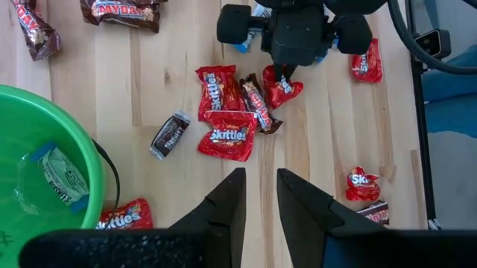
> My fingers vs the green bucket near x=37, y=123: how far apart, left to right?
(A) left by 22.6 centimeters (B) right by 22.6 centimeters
(A)
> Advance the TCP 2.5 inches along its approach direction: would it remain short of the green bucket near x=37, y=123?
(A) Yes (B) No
(A)
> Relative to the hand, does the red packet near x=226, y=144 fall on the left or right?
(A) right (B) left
(B)
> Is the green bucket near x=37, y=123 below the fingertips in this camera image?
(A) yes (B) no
(B)
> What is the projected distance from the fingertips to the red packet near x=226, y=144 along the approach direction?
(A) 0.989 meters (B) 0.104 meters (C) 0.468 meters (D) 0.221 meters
(D)
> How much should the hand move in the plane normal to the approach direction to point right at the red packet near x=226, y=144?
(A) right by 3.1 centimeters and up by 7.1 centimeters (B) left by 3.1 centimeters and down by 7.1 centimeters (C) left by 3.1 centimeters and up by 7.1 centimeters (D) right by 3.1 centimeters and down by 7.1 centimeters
(B)
